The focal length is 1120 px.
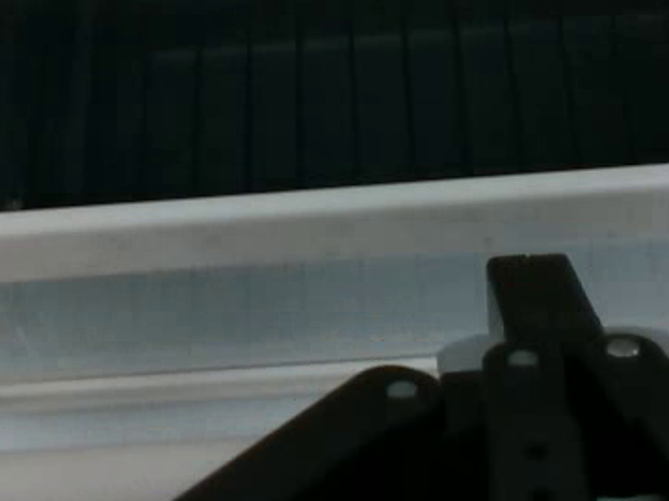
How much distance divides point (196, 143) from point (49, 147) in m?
0.064

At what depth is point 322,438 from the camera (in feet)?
0.434

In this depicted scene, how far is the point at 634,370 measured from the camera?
0.461 feet

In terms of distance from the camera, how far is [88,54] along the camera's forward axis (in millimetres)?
517

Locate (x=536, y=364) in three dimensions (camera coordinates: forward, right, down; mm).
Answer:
(143, 26, 14)

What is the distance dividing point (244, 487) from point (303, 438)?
1.1 cm

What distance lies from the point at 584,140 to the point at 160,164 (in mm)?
186

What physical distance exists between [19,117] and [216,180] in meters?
0.088

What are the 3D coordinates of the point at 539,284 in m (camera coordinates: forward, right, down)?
(0.176, 0.032, 0.005)

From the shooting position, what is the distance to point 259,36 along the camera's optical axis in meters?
0.523

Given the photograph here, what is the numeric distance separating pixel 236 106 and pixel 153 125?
1.52 inches

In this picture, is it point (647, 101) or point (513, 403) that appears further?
point (647, 101)

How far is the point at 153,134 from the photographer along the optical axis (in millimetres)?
506

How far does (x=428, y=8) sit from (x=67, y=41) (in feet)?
0.544

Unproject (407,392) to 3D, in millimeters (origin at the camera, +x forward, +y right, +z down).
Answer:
(142, 9, 18)

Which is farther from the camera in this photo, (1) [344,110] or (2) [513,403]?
(1) [344,110]

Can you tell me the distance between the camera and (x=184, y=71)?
20.43 inches

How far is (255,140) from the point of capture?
50.1 cm

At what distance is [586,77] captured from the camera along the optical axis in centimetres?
49.4

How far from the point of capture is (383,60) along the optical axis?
1.673 ft
